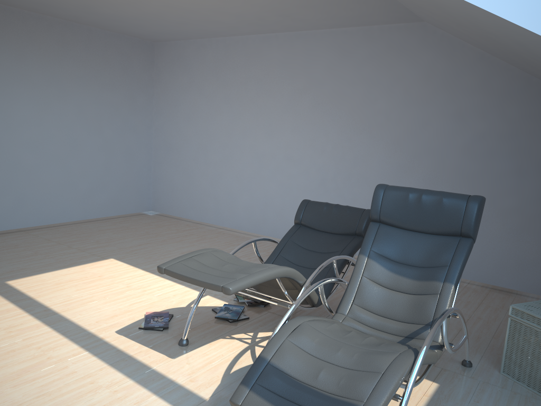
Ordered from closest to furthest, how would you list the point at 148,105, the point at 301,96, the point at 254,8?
the point at 254,8 → the point at 301,96 → the point at 148,105

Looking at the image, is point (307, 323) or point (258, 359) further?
point (307, 323)

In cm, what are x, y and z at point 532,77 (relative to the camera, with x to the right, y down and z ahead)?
(271, -130, 484)

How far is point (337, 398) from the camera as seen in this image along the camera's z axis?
2.10 metres

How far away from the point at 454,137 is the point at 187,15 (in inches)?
139

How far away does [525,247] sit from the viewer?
5.02 m

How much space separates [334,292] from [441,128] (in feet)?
8.83

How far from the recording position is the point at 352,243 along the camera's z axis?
3998mm

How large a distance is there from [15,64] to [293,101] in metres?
3.69

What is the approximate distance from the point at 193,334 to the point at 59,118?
4.52 m

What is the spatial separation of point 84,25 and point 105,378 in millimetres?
5635

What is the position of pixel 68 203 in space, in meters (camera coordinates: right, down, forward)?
(-3.03, 0.01, 7.02)

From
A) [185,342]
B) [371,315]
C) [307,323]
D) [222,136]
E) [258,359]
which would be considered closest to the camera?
[258,359]

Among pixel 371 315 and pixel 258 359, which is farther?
pixel 371 315

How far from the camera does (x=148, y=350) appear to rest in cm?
332

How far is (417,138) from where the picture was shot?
557cm

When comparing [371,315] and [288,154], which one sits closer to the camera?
[371,315]

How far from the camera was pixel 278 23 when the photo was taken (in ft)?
19.5

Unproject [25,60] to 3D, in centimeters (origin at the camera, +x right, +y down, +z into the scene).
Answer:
(-325, -189, 621)

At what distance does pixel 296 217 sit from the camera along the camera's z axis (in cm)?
443

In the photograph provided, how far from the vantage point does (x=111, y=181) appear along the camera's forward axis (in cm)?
759

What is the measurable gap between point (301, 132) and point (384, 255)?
11.5 feet

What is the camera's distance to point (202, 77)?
7399 mm
